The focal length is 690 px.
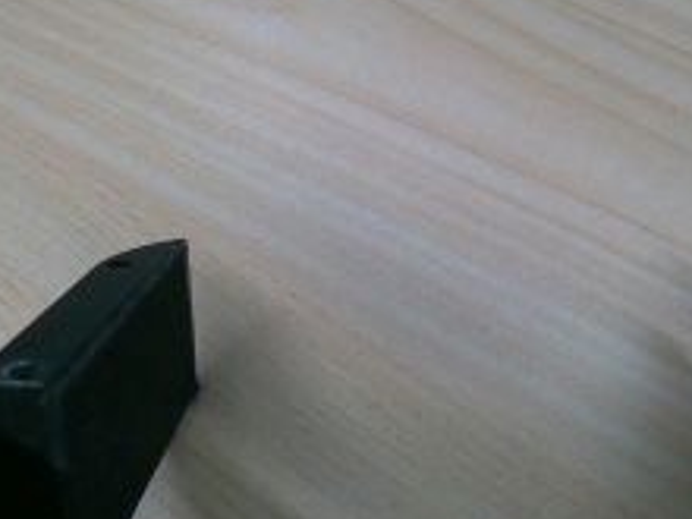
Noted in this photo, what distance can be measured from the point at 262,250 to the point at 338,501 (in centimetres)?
4.2

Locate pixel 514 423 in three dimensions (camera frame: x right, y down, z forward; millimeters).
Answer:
(25, 24, 101)

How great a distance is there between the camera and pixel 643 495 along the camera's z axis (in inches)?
3.74

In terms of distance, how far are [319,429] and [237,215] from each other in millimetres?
40

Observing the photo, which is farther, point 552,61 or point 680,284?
point 552,61

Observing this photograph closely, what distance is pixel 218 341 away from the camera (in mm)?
109

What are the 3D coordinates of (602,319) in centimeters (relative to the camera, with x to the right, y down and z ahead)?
(4.1, 0.9, 10.7)

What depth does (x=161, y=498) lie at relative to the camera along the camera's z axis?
99 millimetres

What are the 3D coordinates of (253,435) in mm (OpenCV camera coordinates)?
(-13, 26, 102)

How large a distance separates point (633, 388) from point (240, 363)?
0.197ft

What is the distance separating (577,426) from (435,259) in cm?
3.4

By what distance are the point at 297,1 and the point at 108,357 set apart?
0.10 metres

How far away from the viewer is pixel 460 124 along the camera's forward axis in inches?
4.96

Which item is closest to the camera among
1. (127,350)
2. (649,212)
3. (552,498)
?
(127,350)

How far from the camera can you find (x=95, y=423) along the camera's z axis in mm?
63

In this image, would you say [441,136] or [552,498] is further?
[441,136]

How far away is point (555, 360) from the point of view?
105mm

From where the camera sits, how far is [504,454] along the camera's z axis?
9.9 centimetres

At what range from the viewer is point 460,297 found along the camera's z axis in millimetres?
110

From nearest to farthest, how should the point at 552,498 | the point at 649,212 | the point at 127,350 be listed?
1. the point at 127,350
2. the point at 552,498
3. the point at 649,212

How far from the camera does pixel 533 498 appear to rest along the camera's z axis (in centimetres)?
9.6

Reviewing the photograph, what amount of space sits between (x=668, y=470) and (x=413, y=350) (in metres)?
0.04
